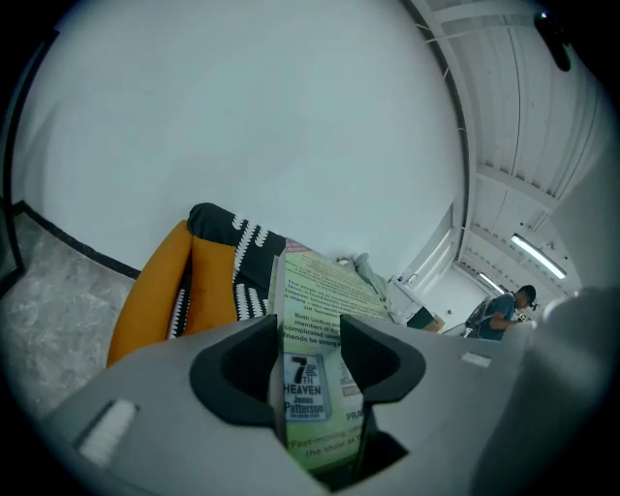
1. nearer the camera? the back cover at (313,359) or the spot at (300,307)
The back cover at (313,359).
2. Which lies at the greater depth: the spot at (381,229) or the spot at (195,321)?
The spot at (381,229).
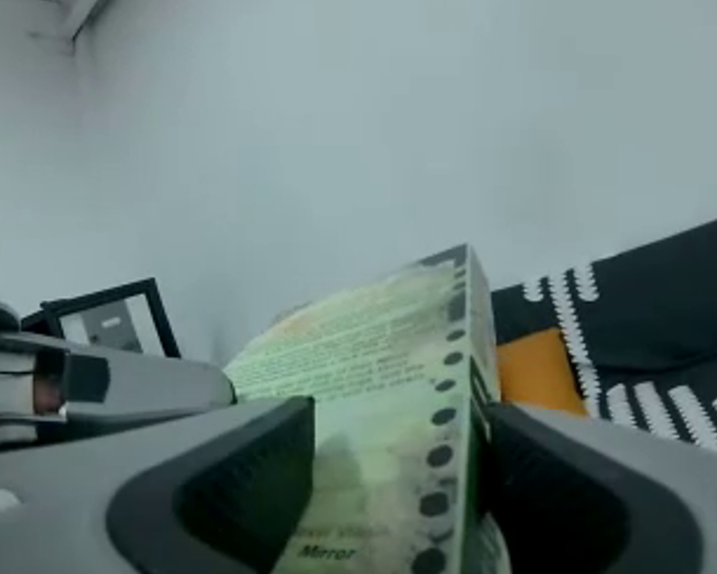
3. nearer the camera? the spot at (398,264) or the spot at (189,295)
The spot at (398,264).
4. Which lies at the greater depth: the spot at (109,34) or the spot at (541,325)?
The spot at (109,34).
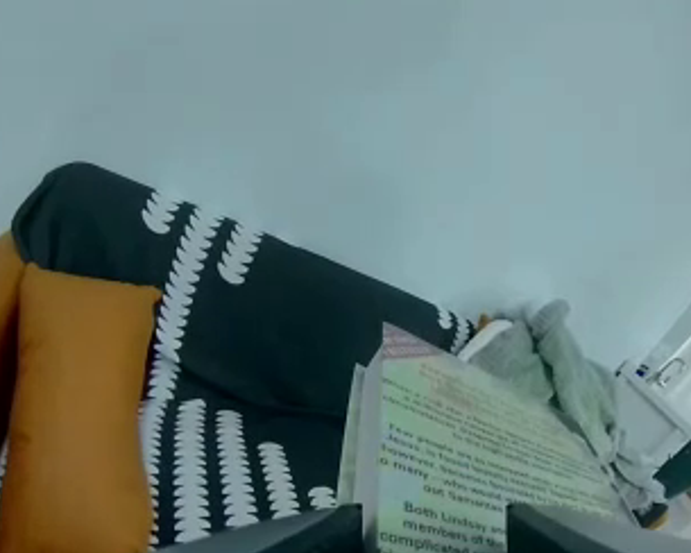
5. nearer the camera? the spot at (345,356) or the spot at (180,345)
The spot at (180,345).
